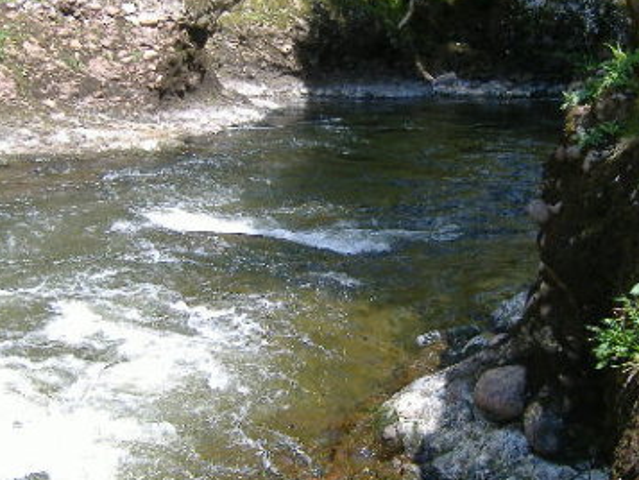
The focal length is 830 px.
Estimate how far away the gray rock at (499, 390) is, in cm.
470.3
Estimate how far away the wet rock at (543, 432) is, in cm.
432.4
